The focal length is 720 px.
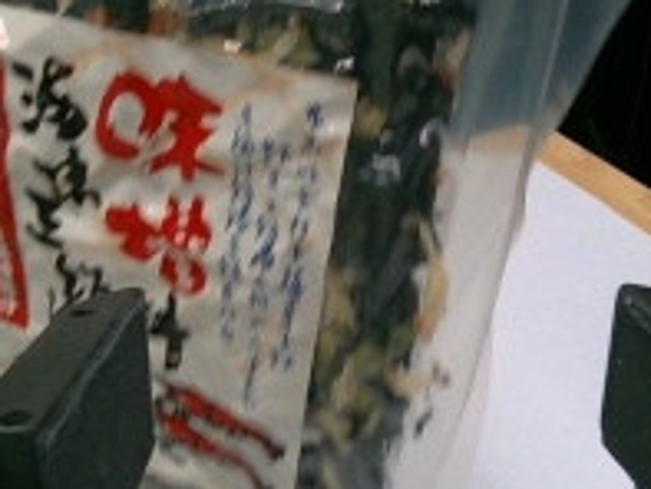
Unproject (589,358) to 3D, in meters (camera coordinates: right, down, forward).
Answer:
(0.145, 0.063, 0.393)

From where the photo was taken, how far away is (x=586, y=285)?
0.447 meters

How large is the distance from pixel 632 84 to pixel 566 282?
1.254m

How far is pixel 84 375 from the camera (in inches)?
3.01

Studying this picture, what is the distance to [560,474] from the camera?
32.8 centimetres

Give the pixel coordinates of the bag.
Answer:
(196, 216)

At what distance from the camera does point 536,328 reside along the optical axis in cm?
41.3

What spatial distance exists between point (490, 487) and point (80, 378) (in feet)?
0.930

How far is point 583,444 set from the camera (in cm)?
34.3

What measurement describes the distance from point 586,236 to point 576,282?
56 mm

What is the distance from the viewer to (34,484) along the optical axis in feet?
0.211

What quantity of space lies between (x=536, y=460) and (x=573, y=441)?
0.024 meters

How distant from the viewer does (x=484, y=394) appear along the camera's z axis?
0.331 metres

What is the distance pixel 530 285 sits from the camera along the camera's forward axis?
0.446 metres

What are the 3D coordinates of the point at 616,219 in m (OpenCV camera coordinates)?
(0.206, -0.017, 0.511)
